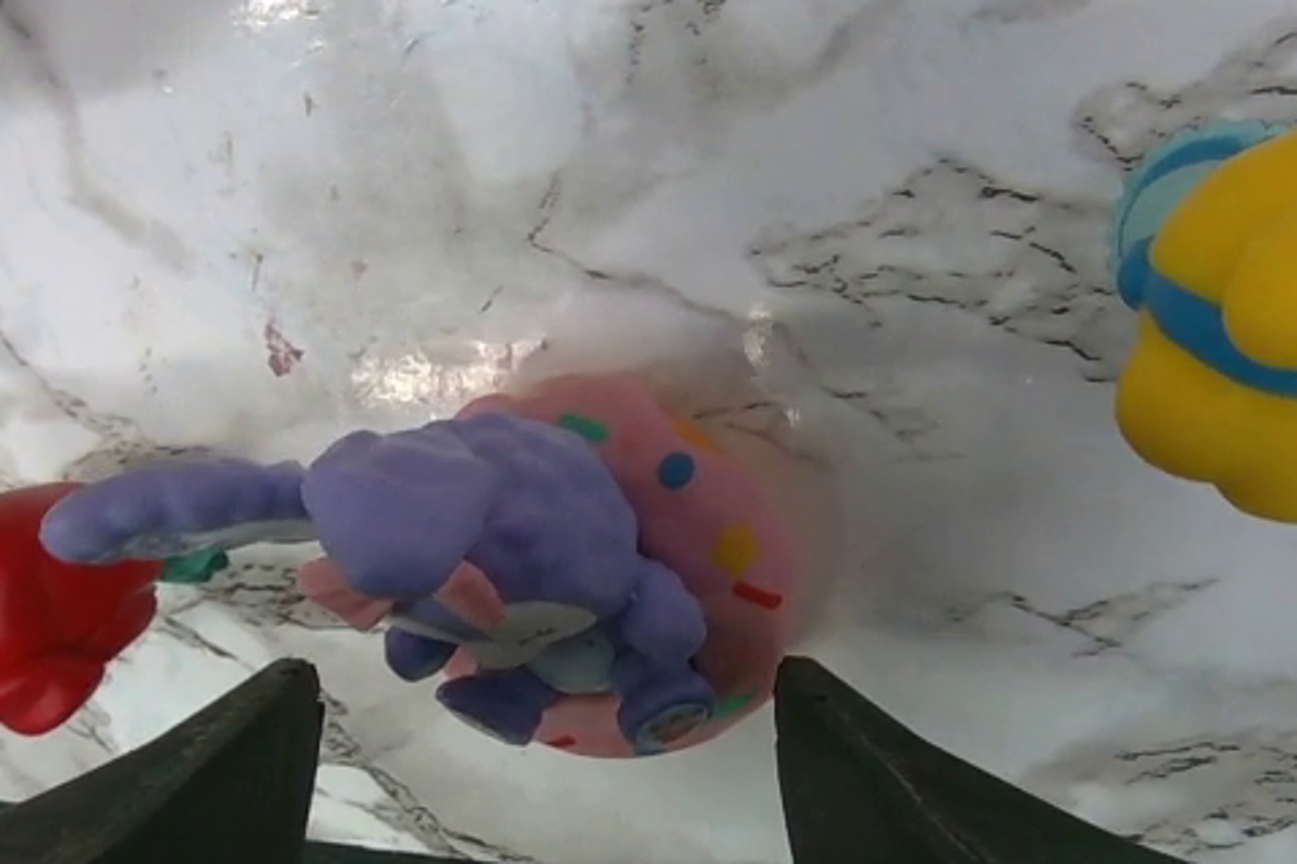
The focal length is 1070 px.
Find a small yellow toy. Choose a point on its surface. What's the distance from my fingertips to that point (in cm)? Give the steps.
Where the fingertips would meet: pixel (543, 685), depth ~ 14.9 cm
Small yellow toy: pixel (1279, 253), depth ~ 7.8 cm
Forward = object depth - fingertip depth = 7.8 - 14.9 = -7.1 cm
Right of the fingertips ~ 5.8 cm
Down from the fingertips ~ -4.1 cm
Total distance = sqrt(forward**2 + right**2 + down**2) = sqrt((-7.1)**2 + 5.8**2 + (-4.1)**2) = 10.0 cm
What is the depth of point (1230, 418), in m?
0.088
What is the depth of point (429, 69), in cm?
14.5
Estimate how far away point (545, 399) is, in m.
0.147
